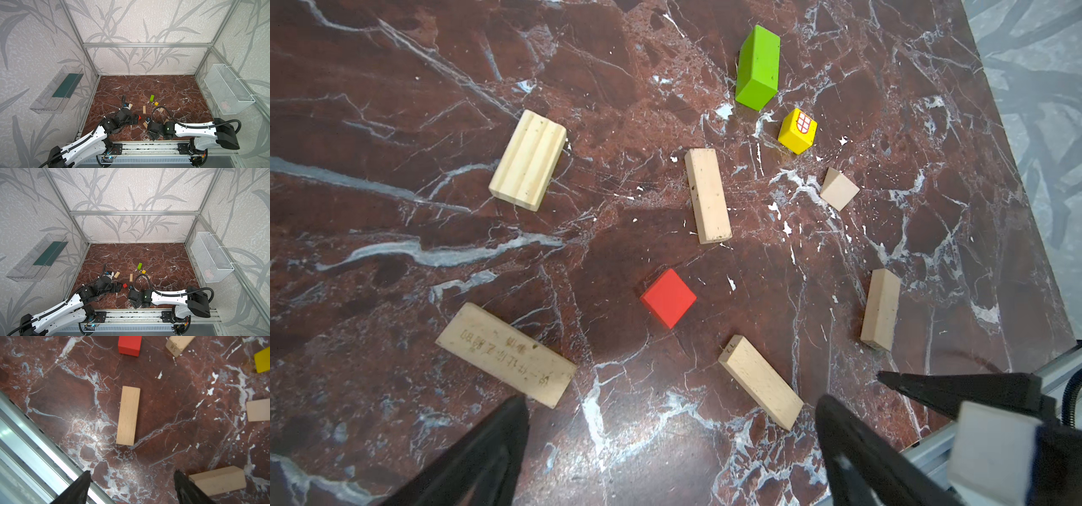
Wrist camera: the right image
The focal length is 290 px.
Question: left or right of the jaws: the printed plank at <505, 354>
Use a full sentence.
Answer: In the photo, the printed plank at <505, 354> is found to the left of the gripper.

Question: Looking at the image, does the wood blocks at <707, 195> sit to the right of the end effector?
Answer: Yes.

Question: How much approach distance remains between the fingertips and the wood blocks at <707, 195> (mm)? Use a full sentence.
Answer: To be level with the wood blocks at <707, 195>, the gripper must still advance 171 mm.

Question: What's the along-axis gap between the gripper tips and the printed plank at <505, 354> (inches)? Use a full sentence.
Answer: The approach-axis offset between the TCP and the printed plank at <505, 354> is 2.6 in.

